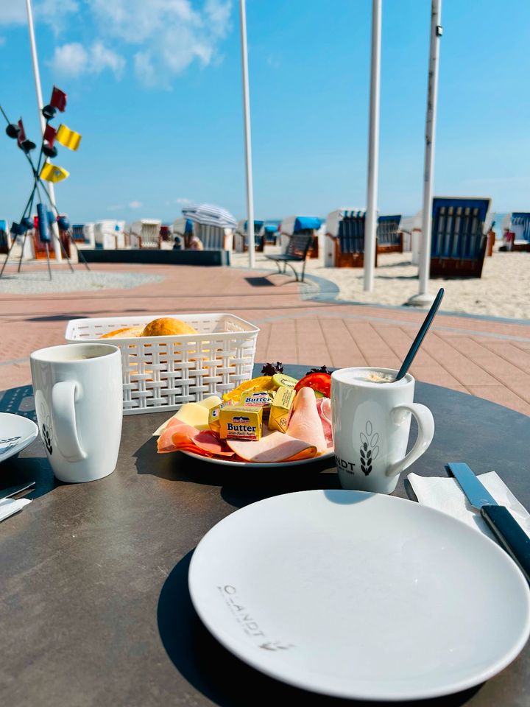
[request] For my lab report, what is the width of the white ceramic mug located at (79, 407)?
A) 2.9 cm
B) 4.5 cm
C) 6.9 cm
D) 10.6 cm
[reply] C
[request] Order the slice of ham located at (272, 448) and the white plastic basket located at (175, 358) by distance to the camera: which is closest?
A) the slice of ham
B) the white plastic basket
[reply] A
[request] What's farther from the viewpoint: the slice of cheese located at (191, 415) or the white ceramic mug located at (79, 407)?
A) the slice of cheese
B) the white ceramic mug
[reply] A
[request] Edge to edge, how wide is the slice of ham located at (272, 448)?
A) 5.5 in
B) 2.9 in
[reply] B
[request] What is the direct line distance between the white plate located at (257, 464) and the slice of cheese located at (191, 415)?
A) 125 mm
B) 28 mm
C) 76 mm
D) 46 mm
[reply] A
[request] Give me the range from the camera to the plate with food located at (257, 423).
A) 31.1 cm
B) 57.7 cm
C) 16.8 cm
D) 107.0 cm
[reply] B
